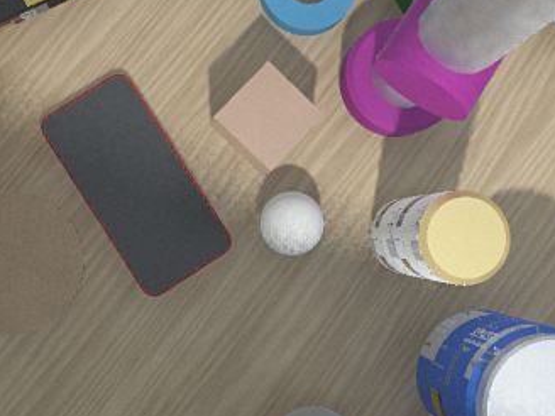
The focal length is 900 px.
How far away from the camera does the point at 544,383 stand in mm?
506

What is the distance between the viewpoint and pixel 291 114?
1.891 ft

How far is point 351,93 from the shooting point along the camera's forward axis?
23.64 inches

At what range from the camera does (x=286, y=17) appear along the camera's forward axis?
0.610m

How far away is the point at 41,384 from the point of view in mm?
605

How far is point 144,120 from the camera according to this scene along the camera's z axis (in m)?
0.608

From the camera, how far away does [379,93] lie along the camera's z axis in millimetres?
597

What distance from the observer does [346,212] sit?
63.0 centimetres

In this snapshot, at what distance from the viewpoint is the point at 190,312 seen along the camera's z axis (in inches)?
24.28

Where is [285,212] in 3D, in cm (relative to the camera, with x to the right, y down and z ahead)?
(0.5, 0.2, 58.5)
